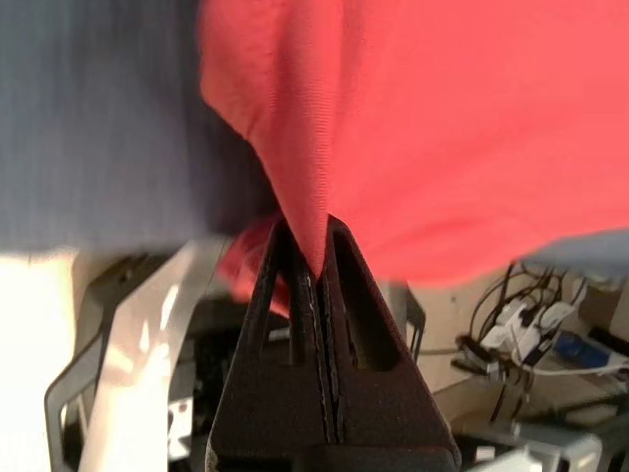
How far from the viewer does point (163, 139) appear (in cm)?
14.4

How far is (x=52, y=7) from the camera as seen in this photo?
108 millimetres

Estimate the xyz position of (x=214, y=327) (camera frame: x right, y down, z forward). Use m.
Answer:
(-0.126, 0.113, 0.552)

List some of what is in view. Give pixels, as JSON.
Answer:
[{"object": "red cloth", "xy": [450, 110]}]

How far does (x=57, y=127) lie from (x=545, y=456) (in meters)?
0.477

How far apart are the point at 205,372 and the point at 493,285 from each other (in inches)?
32.10

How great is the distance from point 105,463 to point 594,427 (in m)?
0.541

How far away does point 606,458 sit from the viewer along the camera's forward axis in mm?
504

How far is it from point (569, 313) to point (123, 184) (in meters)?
1.415

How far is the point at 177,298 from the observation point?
1.668 ft

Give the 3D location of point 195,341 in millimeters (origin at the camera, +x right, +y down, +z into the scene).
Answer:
(-155, 136, 573)

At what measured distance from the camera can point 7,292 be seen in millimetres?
624

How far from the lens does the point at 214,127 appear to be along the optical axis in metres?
0.149

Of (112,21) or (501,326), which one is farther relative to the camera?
(501,326)

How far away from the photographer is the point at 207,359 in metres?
0.608

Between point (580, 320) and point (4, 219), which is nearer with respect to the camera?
point (4, 219)

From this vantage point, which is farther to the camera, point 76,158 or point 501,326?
point 501,326

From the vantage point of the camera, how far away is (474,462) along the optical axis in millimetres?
406
